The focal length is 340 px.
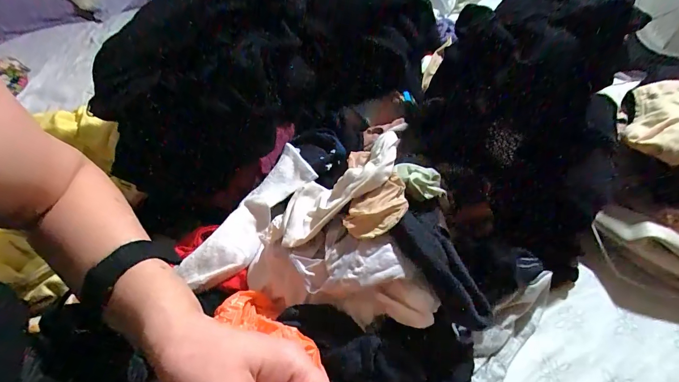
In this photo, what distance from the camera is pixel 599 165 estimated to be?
15.92 inches

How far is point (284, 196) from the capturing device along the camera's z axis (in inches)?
15.31

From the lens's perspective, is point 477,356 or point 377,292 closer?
point 377,292

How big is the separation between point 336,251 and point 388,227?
5.4 centimetres

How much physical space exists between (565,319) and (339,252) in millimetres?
275

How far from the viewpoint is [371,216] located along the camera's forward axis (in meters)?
0.316

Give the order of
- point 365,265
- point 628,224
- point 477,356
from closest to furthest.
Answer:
point 365,265
point 477,356
point 628,224

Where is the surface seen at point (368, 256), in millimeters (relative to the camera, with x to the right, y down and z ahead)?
(27, 61, 316)

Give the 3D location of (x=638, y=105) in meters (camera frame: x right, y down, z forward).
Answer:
(0.372, -0.107, 0.424)

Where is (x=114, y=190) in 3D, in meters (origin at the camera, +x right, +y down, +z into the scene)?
(-0.206, -0.001, 0.312)

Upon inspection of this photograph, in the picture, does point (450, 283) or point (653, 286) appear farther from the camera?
point (653, 286)

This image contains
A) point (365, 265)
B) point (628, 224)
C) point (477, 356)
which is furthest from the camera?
point (628, 224)

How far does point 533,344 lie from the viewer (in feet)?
1.213

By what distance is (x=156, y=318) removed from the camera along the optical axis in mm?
223

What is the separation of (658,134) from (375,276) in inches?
14.12

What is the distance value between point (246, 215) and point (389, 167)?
0.572ft

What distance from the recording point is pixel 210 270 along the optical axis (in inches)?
14.30

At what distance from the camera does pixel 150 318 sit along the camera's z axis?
0.224 meters

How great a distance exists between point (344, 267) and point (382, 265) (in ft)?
0.116

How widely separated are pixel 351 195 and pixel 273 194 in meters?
0.111

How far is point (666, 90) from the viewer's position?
41.5 centimetres

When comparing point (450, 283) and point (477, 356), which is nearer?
point (450, 283)

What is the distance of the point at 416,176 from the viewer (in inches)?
13.57
